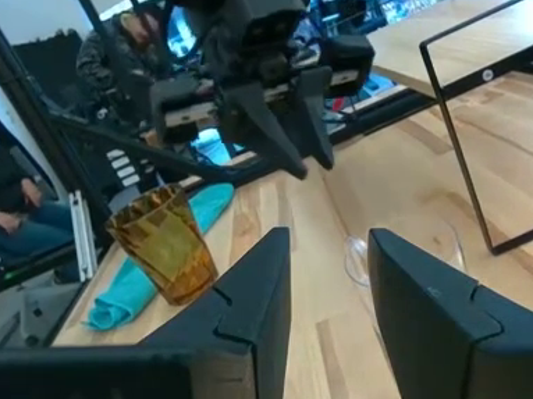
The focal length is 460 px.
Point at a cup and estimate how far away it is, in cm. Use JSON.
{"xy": [152, 227], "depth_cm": 46.1}
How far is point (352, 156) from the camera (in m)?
0.685
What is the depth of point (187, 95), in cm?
34.1
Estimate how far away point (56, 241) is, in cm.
82.7
